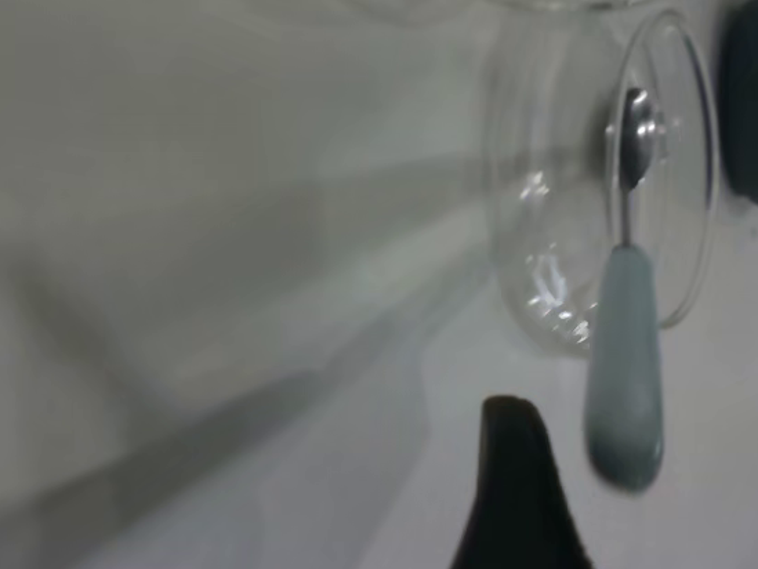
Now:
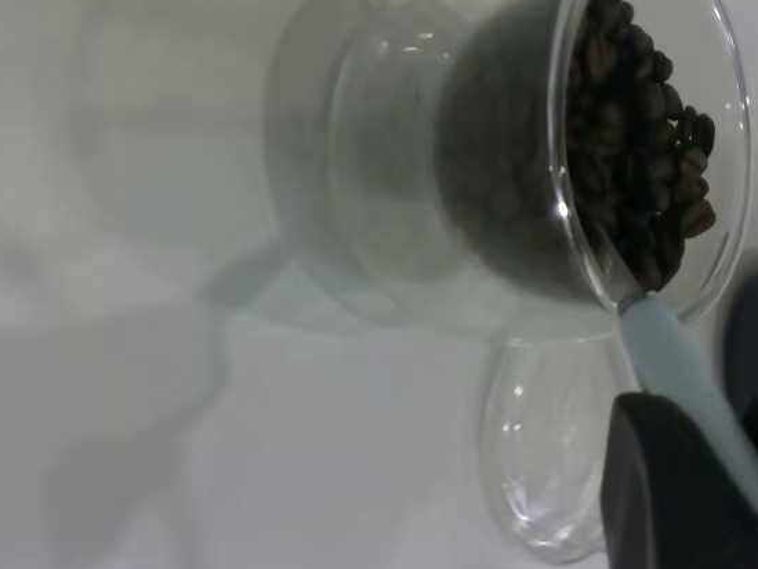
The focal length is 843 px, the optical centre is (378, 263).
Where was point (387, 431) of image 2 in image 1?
[396, 187]
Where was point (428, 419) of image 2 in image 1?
[444, 170]
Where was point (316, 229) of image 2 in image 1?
out of view
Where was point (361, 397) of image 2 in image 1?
[358, 133]
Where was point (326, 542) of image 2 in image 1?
[337, 349]
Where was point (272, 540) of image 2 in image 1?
[264, 353]
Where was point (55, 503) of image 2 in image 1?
out of view
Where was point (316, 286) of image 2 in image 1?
out of view
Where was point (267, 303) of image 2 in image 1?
out of view
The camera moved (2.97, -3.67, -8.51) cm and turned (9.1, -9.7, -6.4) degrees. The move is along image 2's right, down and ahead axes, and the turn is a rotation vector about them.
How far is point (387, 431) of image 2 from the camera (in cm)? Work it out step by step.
Same point in image 1: (396, 187)
Lens distortion: small
Corrected for the turn = (396, 187) rotated by (-9.1, 9.7, 6.4) degrees = (542, 332)
Shift in x = 542 − 387 = 155 px
Pixels from centre = 542 − 378 = 164 px
Depth = (focal length × move right − pixels from centre × move ahead) ÷ shift = (843 × 2.97 − 164 × (-8.51)) ÷ 155 = (2503.71 − (-1395.64)) ÷ 155 = 3899.35 ÷ 155 = 25.2 cm
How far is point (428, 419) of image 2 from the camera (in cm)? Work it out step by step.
Same point in image 1: (444, 170)
Lens distortion: small
Corrected for the turn = (444, 170) rotated by (-9.1, 9.7, 6.4) degrees = (593, 320)
Shift in x = 593 − 428 = 165 px
Pixels from centre = 593 − 378 = 215 px
Depth = (focal length × move right − pixels from centre × move ahead) ÷ shift = (843 × 2.97 − 215 × (-8.51)) ÷ 165 = (2503.71 − (-1829.65)) ÷ 165 = 4333.36 ÷ 165 = 26.3 cm
